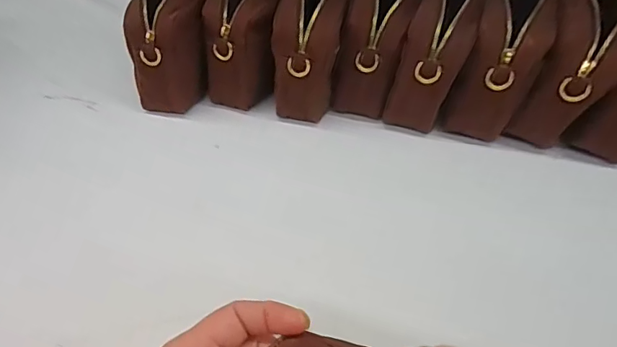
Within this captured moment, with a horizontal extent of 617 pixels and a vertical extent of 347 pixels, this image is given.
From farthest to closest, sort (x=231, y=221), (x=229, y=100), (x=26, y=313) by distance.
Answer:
(x=229, y=100) > (x=231, y=221) > (x=26, y=313)

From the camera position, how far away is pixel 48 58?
27.42 inches

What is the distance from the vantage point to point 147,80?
55.7 cm

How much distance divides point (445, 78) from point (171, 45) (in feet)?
0.939

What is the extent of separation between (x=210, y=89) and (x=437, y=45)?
25.5 centimetres

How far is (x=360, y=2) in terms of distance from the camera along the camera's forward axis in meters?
0.552

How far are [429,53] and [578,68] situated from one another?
0.131 metres

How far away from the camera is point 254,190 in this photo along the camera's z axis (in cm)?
56.2

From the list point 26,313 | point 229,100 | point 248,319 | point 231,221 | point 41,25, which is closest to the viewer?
point 248,319

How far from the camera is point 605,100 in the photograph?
52.7 cm

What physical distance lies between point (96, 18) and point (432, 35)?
2.081ft

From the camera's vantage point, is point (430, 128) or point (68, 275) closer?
point (68, 275)

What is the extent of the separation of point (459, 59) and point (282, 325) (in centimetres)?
37.8

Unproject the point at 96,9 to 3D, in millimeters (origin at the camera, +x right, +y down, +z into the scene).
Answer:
(-399, -308, 909)

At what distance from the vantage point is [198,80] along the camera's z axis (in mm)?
584

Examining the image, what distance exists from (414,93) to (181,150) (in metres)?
0.253

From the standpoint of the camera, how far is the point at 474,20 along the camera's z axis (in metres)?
0.534

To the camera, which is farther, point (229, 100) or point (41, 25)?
point (41, 25)

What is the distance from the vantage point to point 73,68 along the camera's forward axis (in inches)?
26.63

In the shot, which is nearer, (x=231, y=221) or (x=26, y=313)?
(x=26, y=313)

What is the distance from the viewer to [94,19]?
2.854ft

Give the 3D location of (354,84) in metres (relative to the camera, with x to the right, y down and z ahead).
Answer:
(0.046, -0.095, 0.561)

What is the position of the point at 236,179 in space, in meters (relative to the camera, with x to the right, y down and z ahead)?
(-0.083, 0.007, 0.554)
